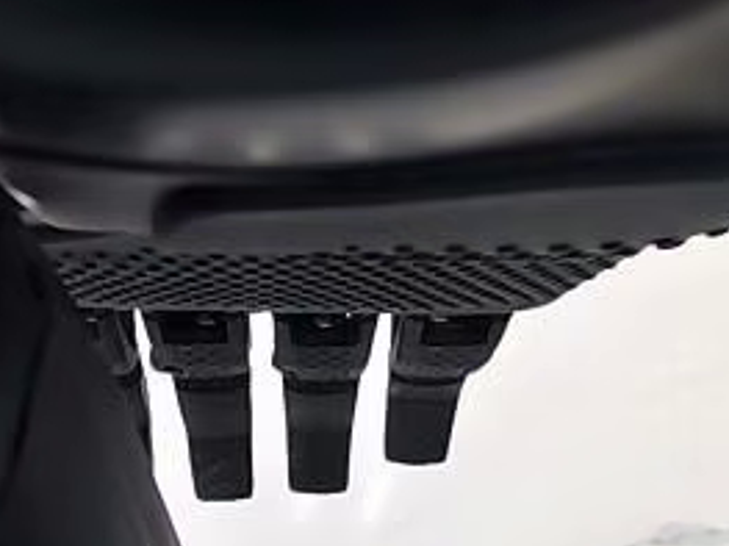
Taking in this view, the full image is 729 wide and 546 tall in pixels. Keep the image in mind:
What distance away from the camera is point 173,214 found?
0.071 meters

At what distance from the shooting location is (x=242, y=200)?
71 millimetres

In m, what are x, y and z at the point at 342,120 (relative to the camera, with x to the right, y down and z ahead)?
(-0.002, -0.011, 0.065)

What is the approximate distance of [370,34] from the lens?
0.060 m

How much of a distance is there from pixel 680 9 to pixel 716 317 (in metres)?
0.638

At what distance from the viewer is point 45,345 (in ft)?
0.191

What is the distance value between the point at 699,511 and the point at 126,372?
0.589 meters

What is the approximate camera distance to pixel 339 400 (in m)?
0.177

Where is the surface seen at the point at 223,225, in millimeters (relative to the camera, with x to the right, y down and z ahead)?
(-13, -4, 75)

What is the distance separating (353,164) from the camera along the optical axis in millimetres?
69

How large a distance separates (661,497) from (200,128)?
63.2 cm

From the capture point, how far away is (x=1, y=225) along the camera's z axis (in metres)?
0.061

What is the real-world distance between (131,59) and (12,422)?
0.025 m

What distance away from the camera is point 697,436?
63.0 centimetres

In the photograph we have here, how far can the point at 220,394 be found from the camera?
153 millimetres

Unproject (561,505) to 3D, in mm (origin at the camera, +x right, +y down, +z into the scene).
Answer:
(151, 180, 640)
